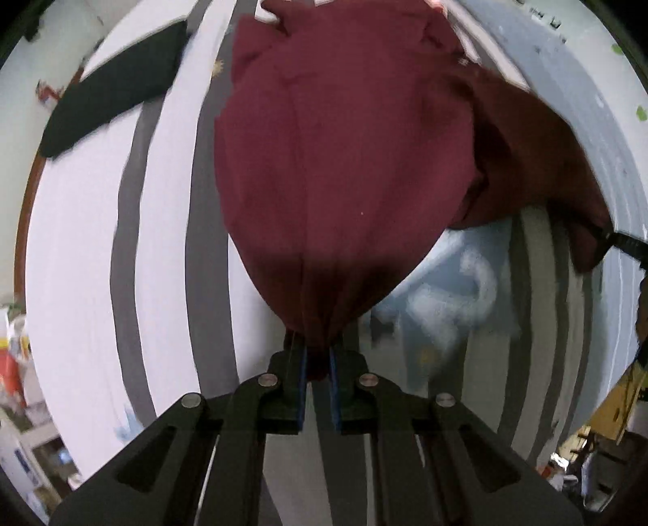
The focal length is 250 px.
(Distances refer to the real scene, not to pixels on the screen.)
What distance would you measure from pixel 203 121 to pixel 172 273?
138 mm

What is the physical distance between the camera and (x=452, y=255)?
0.168m

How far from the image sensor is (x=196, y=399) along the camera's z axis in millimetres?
64

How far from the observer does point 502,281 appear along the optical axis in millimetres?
167

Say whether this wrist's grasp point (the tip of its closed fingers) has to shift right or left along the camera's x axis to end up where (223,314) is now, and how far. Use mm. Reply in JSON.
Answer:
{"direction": "left", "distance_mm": 65}

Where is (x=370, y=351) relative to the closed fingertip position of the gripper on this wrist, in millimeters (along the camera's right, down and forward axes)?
(37, 23, 27)

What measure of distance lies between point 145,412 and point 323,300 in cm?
20.0

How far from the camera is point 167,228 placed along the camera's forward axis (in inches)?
6.76

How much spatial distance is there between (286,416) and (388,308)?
0.114 m

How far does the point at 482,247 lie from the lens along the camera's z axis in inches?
6.66

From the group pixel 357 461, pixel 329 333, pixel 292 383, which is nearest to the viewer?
pixel 292 383

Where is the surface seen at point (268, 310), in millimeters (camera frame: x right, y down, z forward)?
(-33, 31, 165)

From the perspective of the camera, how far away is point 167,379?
6.27 inches

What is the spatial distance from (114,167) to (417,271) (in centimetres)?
30.3

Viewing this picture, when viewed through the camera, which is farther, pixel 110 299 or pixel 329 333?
pixel 110 299

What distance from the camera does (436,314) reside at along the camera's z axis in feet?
0.530

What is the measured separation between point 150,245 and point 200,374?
0.110 metres

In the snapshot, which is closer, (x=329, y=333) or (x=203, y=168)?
(x=329, y=333)

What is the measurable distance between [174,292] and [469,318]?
0.225 m

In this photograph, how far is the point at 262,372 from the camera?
159 millimetres

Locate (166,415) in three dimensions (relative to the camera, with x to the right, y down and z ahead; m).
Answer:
(-0.045, 0.045, 0.055)

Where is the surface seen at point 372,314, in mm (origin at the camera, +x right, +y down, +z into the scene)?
(37, 33, 161)

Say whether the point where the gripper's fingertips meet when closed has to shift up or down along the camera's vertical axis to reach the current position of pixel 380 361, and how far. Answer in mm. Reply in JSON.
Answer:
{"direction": "down", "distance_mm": 31}

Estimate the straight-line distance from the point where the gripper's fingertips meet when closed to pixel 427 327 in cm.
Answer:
8.4

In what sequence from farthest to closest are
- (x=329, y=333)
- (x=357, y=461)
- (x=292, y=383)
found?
(x=357, y=461)
(x=329, y=333)
(x=292, y=383)

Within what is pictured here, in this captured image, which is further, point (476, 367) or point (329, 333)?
point (476, 367)

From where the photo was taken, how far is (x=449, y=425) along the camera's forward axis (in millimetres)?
52
